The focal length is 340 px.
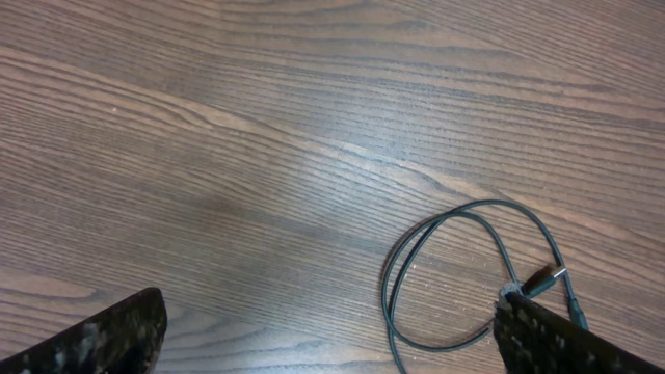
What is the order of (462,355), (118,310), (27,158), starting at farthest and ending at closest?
(462,355)
(27,158)
(118,310)

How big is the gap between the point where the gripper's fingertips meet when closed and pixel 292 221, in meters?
0.185

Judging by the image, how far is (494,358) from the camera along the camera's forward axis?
30.0cm

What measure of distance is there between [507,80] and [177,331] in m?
0.351

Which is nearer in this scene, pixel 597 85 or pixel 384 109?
pixel 384 109

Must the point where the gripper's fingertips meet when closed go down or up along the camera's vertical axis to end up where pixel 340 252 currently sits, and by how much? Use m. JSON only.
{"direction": "down", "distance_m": 0.021}

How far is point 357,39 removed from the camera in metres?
0.281

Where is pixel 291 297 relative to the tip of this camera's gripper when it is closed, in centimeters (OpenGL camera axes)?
(-3.4, -5.7, -18.3)

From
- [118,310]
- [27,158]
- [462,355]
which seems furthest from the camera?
[462,355]

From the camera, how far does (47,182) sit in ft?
0.839

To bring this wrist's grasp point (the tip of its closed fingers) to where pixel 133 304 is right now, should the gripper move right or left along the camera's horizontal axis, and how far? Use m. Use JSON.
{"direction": "left", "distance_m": 0.048}

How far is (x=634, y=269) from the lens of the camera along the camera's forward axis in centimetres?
31.5

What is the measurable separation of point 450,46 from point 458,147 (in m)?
0.087

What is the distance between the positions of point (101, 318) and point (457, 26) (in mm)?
318

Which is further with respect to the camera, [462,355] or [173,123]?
[462,355]

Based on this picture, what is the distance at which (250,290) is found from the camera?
0.275 metres

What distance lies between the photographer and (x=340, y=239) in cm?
28.2

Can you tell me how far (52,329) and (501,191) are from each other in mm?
383

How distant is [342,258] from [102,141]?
0.691 feet

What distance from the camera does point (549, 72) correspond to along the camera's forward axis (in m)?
0.301

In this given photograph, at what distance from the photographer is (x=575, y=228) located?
0.307 meters

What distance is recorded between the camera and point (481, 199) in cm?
29.6

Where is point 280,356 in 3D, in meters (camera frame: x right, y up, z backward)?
(-0.045, -0.140, -0.279)

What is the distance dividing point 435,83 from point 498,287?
0.617 ft

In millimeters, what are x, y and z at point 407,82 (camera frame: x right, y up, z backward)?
(63, 89, -287)

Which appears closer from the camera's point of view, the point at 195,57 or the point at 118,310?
the point at 118,310

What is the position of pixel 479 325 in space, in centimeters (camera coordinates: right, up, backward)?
(13.0, -12.3, -29.8)
